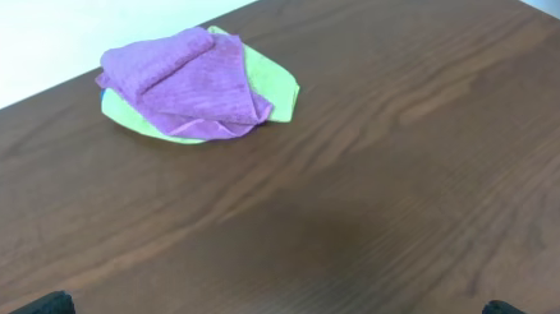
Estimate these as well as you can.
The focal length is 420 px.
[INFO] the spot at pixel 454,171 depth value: 411 millimeters.
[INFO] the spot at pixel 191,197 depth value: 431 millimeters.
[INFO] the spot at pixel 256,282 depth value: 360 millimeters.
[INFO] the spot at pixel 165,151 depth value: 479 millimeters.
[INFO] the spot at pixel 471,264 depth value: 347 millimeters.
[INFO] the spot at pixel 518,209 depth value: 375 millimeters.
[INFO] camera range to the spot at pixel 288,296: 348 millimeters.
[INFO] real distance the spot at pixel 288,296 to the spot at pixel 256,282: 32 millimeters.
